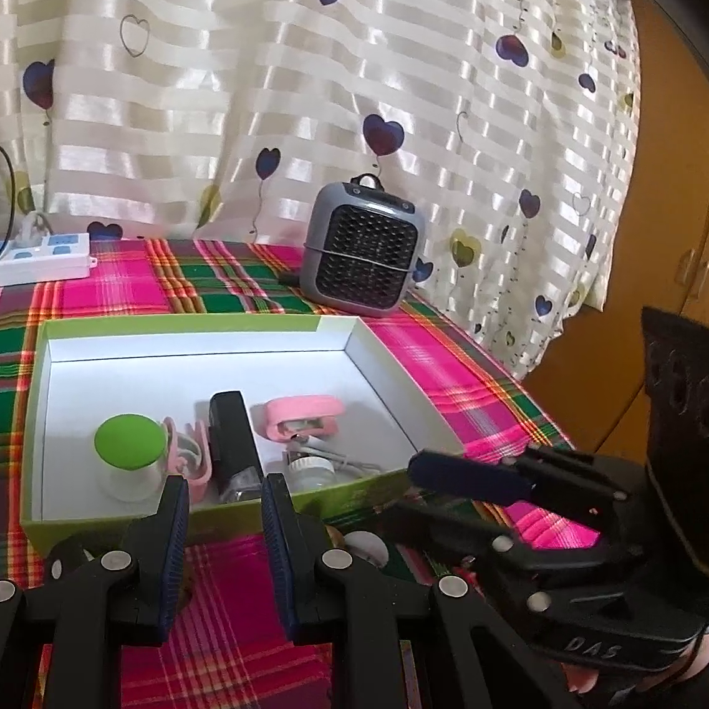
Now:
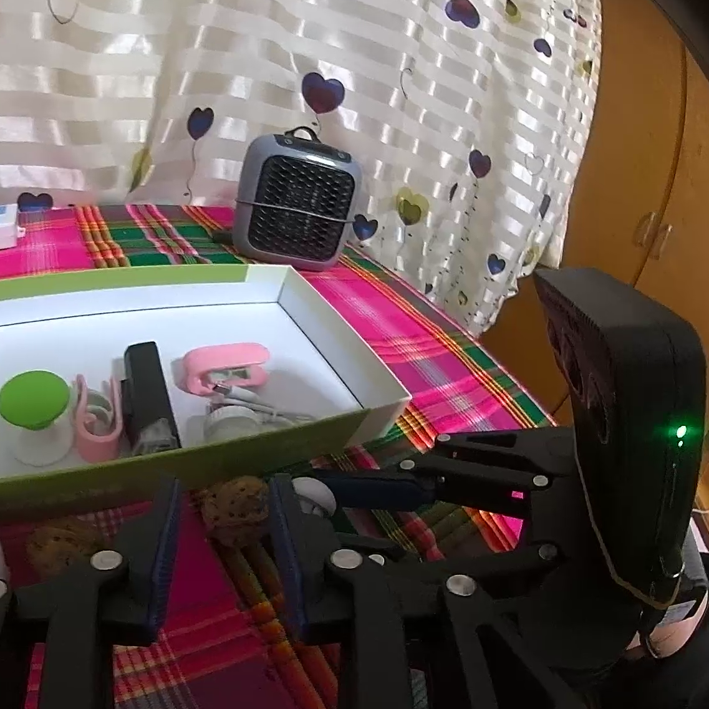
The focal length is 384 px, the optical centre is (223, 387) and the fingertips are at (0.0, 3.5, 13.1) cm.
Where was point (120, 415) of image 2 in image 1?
[209, 460]
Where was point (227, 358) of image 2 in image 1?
[305, 409]
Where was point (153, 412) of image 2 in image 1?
[241, 460]
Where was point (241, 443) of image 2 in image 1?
[318, 492]
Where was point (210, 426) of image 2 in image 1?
[291, 475]
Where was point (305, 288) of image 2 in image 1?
[371, 339]
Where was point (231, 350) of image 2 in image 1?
[308, 402]
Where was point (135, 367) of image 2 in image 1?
[222, 415]
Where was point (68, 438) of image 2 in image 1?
[158, 478]
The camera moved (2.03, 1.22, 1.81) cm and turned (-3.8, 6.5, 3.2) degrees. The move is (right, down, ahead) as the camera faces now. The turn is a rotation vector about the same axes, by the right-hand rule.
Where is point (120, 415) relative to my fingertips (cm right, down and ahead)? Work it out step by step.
Same point in image 1: (209, 460)
Lens distortion: small
Without the rotation = (209, 460) rotated by (3.8, -6.5, -3.2) degrees = (169, 436)
Shift in x = 169 − 120 = 49 px
Pixels from centre = 169 − 223 = -54 px
Depth = (focal length × move right − pixels from centre × move ahead) / shift = (384 × 2.03 − (-54) × 1.81) / 49 = (779.52 − (-97.74)) / 49 = 877.26 / 49 = 17.9 cm
Right of the camera ≈ -5.0 cm
Down from the camera ≈ 1.3 cm
Offset = (right, down, depth) − fingertips = (-5.0, 1.3, 17.9) − (0.0, 3.5, 13.1) = (-5.0, -2.2, 4.8) cm
Between the fingers? no
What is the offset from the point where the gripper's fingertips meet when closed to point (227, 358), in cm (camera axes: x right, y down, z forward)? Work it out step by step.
Same point in image 1: (305, 409)
Lens distortion: small
Without the rotation = (305, 409) rotated by (3.8, -6.5, -3.2) degrees = (261, 380)
Shift in x = 261 − 227 = 34 px
Pixels from centre = 261 − 223 = 38 px
Depth = (focal length × move right − pixels from centre × move ahead) / shift = (384 × 2.03 − 38 × 1.81) / 34 = (779.52 − 68.78) / 34 = 710.74 / 34 = 20.9 cm
Right of the camera = (x − centre x) × depth / focal length = (227 − 223) × 20.9 / 384 = 0.2 cm
Down from the camera = (y − centre y) × depth / focal length = (358 − 387) × 20.9 / 384 = -1.6 cm
Offset = (right, down, depth) − fingertips = (0.2, -1.6, 20.9) − (0.0, 3.5, 13.1) = (0.2, -5.1, 7.8) cm
Between the fingers? no
